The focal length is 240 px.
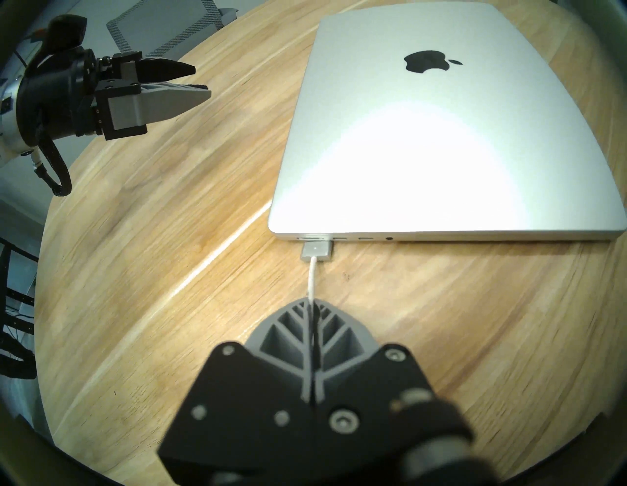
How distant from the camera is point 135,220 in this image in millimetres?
229

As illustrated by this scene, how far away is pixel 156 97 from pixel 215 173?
0.079m

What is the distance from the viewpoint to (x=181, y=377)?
142 millimetres

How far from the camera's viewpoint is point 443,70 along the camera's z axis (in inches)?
6.38

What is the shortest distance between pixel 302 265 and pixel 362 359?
83mm

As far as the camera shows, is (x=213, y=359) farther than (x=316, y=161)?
No

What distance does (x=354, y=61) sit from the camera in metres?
0.199

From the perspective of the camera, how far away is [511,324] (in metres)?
0.101

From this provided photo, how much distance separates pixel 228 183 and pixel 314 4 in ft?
1.317

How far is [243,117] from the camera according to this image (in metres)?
0.243

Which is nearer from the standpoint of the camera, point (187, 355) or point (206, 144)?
point (187, 355)

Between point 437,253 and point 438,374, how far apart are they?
0.062 metres

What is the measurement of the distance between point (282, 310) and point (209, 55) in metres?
0.483

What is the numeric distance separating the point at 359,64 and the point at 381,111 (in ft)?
0.235

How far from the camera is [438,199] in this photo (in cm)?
12.2

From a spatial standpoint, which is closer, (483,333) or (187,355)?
(483,333)

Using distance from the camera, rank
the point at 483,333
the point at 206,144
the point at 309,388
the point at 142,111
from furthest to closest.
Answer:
the point at 206,144 > the point at 142,111 > the point at 483,333 > the point at 309,388

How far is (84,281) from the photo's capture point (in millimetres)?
220

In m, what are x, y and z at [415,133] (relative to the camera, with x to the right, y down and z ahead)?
(0.067, -0.066, 0.145)

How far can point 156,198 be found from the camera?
0.760ft

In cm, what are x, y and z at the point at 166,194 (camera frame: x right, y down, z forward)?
(-14.5, -4.4, 22.8)

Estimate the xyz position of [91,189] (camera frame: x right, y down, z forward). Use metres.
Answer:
(-0.326, -0.072, 0.306)

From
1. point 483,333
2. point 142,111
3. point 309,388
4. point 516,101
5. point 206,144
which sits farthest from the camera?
point 206,144
